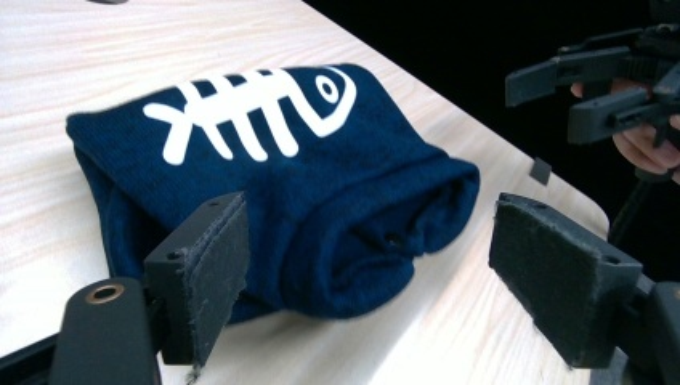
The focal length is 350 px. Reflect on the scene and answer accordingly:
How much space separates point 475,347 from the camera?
0.683ft

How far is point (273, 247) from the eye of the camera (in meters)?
0.15

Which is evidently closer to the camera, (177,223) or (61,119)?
(177,223)

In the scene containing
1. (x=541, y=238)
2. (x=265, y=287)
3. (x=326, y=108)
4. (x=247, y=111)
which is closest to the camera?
(x=541, y=238)

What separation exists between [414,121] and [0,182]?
0.32 metres

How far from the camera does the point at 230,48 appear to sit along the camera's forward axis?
13.57 inches

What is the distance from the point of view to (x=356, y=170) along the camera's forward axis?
20.2 cm

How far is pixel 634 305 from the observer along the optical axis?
0.188 ft

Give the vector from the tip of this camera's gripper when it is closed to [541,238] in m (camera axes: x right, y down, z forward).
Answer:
(0.032, 0.002, -0.042)

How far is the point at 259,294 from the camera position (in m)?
0.15

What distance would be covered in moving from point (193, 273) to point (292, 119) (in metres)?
0.16

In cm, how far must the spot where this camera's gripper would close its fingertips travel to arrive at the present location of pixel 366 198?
5.9

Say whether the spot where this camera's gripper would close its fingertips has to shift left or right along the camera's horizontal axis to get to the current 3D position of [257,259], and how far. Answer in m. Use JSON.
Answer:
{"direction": "left", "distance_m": 0.045}

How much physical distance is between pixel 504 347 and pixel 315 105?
0.633 ft

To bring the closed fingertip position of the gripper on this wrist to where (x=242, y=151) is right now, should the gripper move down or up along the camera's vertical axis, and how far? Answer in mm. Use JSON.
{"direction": "up", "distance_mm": 31}

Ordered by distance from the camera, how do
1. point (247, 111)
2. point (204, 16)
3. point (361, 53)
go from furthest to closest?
point (361, 53)
point (204, 16)
point (247, 111)

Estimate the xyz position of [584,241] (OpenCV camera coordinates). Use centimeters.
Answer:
(4.3, 0.9, 6.1)

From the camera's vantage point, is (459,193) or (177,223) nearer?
(177,223)

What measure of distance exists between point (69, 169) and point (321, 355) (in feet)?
0.58

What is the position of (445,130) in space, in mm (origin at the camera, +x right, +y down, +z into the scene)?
(113, -67, 374)

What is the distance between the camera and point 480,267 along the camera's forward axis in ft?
0.83

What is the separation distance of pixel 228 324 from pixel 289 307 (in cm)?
4.5

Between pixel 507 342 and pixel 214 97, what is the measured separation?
23.2 cm

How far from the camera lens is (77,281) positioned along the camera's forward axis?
16.2cm

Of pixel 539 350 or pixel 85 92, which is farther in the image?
pixel 85 92

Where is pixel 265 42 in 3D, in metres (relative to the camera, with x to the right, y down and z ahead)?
(-0.081, -0.163, 0.376)

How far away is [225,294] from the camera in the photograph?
0.250 ft
